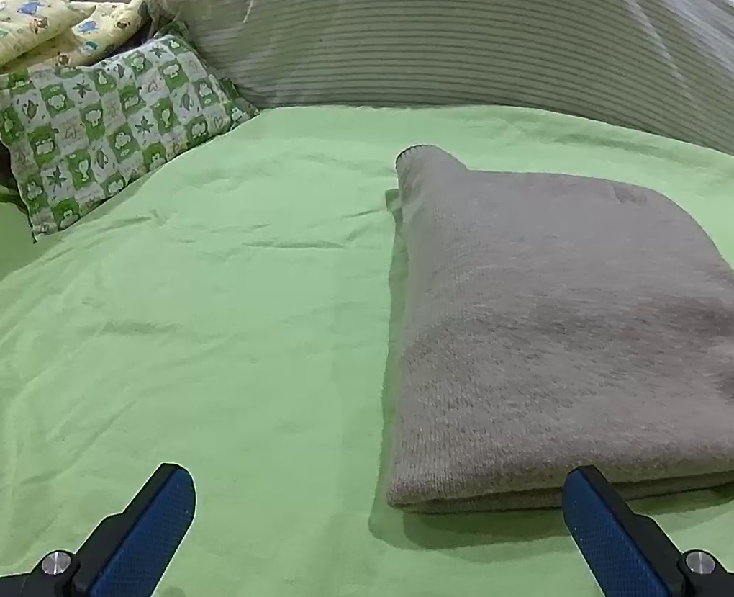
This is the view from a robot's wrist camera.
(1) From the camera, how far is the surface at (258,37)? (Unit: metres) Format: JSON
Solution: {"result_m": 0.553}
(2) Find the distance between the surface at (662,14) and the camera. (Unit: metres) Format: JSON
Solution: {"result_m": 0.371}
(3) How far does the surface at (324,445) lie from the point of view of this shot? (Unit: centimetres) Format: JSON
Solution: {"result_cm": 18.5}
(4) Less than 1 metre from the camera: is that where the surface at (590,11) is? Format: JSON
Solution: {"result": true}
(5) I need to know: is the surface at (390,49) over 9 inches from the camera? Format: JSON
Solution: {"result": true}
